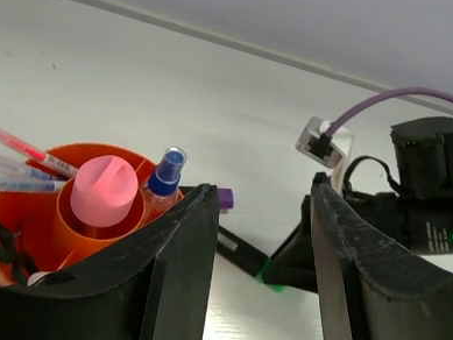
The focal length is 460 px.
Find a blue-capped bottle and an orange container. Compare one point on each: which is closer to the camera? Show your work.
Blue-capped bottle: pixel (158, 192), depth ~ 36.2 cm
Orange container: pixel (52, 240), depth ~ 32.8 cm
Depths: 32.8 < 36.2
Closer to the camera: orange container
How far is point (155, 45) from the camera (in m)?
0.644
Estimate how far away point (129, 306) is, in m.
0.065
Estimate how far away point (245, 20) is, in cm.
73.8
